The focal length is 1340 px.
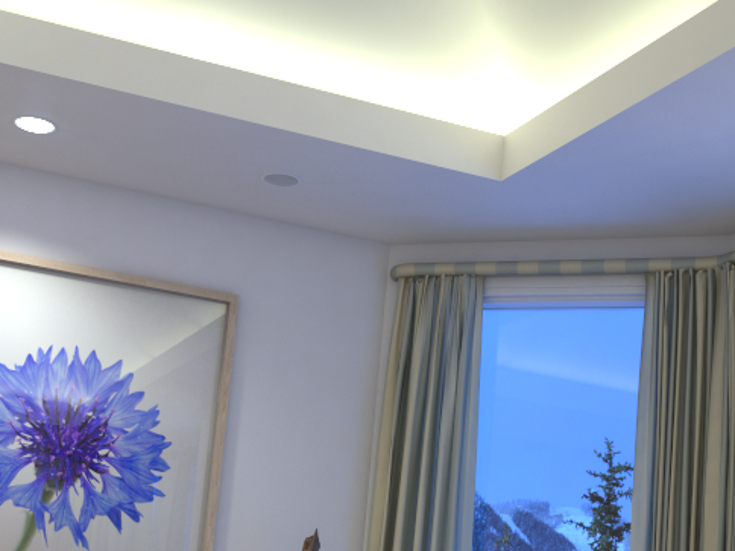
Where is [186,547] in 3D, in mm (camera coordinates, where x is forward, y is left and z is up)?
(4516, 622, -927)

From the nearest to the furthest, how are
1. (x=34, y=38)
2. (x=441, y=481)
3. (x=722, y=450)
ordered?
(x=34, y=38), (x=722, y=450), (x=441, y=481)

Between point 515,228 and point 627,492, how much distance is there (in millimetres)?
997

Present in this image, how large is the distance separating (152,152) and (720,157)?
68.5 inches

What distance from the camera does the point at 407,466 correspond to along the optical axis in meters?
4.73

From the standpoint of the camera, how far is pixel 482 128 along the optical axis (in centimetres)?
452

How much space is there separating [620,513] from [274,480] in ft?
3.96

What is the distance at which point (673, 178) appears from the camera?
4.21 metres

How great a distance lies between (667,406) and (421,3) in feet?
5.11

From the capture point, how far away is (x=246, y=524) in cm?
463

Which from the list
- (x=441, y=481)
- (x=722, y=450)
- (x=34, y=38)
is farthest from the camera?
(x=441, y=481)

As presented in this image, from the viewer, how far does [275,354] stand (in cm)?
482

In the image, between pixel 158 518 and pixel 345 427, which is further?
pixel 345 427

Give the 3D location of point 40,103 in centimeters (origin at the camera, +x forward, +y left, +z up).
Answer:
(405, 97, 50)

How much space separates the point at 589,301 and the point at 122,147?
170 cm

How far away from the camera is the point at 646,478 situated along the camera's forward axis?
4.49m

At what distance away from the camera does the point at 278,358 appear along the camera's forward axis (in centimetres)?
482

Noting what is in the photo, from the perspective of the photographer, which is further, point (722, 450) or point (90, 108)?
point (722, 450)

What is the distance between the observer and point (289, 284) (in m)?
4.90

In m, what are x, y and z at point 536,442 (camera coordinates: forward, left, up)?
(4.77, -0.60, -0.59)

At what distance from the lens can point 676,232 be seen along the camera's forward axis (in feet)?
15.4

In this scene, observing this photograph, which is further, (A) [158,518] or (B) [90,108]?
(A) [158,518]

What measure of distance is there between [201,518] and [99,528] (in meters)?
0.36
